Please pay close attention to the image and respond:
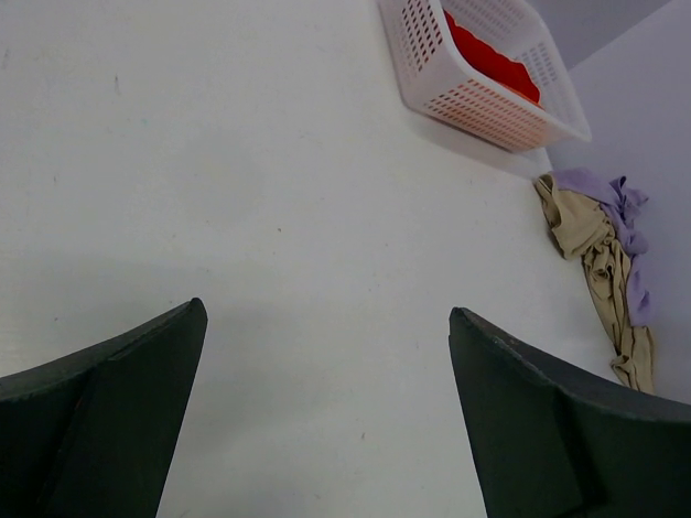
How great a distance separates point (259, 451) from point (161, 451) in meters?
0.19

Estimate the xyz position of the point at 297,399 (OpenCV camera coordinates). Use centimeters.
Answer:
(-3.6, 10.4, 31.8)

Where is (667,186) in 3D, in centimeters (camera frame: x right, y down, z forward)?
(54.4, -12.2, 72.4)

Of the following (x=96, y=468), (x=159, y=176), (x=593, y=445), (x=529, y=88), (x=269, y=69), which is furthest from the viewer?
(x=529, y=88)

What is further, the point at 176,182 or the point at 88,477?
the point at 176,182

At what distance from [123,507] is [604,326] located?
0.76 m

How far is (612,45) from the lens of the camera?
812 millimetres

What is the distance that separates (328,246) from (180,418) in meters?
0.27

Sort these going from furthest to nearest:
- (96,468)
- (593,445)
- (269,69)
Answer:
(269,69) > (96,468) > (593,445)

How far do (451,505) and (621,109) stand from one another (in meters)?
0.77

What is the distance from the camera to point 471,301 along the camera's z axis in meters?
0.49

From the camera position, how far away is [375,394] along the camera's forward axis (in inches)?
14.34

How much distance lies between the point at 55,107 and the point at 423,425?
37.8cm

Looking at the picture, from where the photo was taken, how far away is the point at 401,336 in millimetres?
407

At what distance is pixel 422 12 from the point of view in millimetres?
507

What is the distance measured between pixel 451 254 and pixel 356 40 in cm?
29.3

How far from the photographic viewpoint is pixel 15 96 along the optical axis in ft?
0.89

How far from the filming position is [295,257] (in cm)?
36.4

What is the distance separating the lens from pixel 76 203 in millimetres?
272

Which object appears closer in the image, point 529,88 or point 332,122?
point 332,122

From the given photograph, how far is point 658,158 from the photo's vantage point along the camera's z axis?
738 mm

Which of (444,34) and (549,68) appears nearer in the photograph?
(444,34)

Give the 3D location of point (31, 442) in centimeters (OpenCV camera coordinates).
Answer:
(-5.0, 2.9, 6.7)
